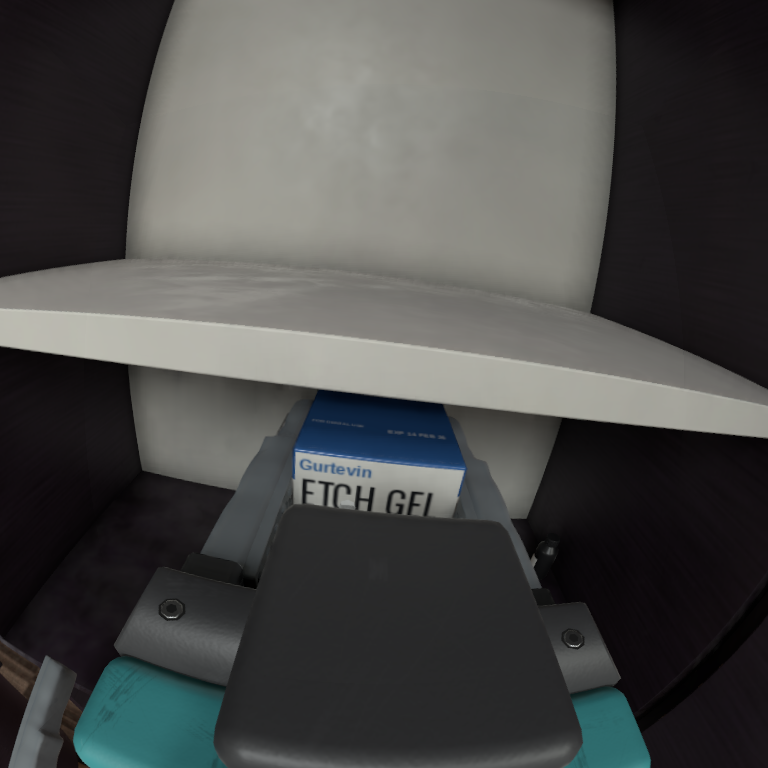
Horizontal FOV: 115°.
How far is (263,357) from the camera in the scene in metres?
0.102

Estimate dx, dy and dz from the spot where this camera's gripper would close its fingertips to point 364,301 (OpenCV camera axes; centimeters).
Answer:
(-0.5, -5.6, 0.5)

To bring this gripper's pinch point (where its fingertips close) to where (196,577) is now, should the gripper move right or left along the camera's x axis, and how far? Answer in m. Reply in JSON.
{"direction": "left", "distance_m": 0.029}

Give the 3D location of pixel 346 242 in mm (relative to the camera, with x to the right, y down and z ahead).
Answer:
(-39, -147, 378)

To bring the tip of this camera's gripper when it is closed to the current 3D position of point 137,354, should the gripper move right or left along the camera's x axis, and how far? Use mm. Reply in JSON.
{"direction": "left", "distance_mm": 73}

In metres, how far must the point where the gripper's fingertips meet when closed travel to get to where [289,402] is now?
0.291

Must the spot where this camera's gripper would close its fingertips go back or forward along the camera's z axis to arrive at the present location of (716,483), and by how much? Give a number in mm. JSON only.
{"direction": "forward", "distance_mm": 25}

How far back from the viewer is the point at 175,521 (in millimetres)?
397

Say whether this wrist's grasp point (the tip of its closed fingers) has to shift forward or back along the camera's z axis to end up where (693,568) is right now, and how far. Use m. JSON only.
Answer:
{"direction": "forward", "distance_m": 0.025}

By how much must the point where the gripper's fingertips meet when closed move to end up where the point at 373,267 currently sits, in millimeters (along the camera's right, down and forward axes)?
(-7, -140, 220)

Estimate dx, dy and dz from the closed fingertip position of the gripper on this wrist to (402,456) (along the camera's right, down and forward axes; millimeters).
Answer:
(9, 2, -63)

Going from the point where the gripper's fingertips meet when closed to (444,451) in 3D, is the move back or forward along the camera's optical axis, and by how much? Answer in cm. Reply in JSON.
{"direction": "back", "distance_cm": 5.8}

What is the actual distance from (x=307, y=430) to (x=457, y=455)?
4.5 cm

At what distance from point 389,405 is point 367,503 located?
4.2 cm

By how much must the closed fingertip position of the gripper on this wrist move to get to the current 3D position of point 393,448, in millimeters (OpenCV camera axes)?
(6, 0, -60)

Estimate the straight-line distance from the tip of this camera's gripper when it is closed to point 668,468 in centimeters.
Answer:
25.6

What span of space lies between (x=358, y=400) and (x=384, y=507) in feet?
0.145

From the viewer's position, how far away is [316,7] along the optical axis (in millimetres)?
278

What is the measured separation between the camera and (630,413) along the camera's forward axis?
10.9 centimetres

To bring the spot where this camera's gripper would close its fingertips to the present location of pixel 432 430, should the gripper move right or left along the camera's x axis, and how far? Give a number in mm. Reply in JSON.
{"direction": "right", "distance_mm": 19}
